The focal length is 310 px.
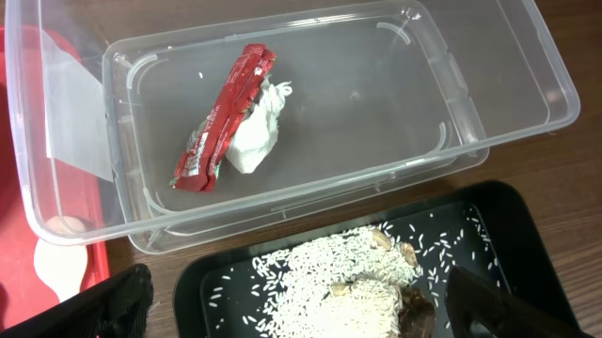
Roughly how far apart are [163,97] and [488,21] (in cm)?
27.0

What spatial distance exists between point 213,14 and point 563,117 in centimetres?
28.9

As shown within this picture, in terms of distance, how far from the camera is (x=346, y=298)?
9.11 inches

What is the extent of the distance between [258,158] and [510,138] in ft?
0.532

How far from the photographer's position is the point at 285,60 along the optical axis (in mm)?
286

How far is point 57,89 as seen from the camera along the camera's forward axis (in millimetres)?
173

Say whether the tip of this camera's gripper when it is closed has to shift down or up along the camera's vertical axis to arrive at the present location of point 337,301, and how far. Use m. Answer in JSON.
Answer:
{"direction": "down", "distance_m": 0.067}

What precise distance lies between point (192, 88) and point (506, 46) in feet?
0.825

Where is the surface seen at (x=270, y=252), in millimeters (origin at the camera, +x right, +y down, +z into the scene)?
(-22, 66, 238)

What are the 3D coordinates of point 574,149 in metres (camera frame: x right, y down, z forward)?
(0.275, -0.018, 0.301)

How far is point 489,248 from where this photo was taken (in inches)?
10.25

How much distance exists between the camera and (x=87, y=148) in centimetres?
18.9

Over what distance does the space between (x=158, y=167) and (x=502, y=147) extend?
312 mm

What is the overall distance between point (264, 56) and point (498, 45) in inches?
7.13

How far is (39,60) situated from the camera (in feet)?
0.543

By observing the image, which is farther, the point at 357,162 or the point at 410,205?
the point at 357,162

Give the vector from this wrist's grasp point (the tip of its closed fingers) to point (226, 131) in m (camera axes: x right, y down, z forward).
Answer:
(-0.050, -0.060, 0.119)

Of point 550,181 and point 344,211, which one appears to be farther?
point 550,181

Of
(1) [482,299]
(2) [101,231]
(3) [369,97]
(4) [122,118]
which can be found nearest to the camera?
(1) [482,299]

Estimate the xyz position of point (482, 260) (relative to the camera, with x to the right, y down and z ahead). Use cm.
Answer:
(15.6, 7.9, 25.7)

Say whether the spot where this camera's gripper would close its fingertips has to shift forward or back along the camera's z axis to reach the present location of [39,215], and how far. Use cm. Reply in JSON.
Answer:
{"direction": "forward", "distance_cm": 3.8}

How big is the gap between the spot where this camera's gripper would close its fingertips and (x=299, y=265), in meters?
0.149

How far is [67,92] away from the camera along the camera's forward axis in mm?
182

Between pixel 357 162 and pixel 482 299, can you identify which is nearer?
pixel 482 299

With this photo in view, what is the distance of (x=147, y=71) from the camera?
264mm

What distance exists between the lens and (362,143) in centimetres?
27.3

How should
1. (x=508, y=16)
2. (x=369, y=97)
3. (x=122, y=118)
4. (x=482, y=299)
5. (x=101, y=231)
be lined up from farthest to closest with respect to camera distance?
(x=369, y=97) > (x=122, y=118) > (x=508, y=16) > (x=101, y=231) > (x=482, y=299)
